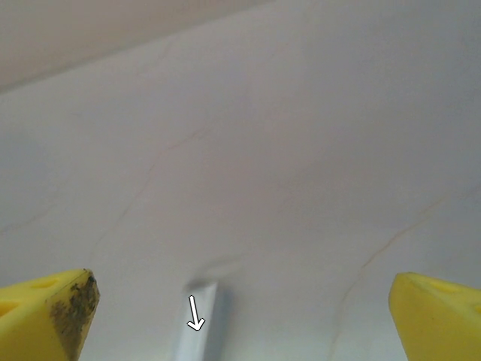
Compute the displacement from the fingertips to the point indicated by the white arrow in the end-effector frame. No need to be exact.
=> Left: 0.04 m; down: 0.17 m; forward: 0.11 m.
